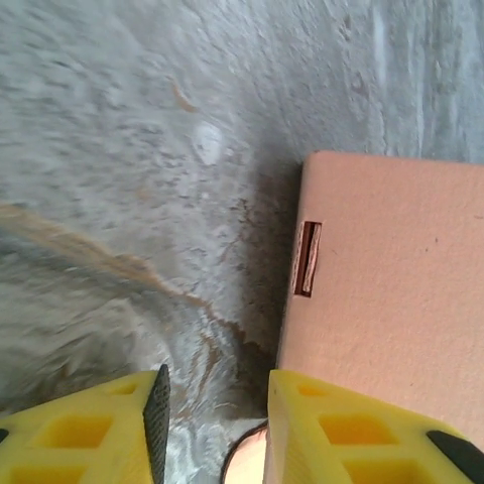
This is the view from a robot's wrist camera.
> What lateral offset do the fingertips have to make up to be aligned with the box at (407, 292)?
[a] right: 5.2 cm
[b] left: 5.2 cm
[a]
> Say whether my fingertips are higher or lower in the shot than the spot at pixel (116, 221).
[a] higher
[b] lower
[b]
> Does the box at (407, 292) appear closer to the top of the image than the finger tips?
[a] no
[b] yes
[b]
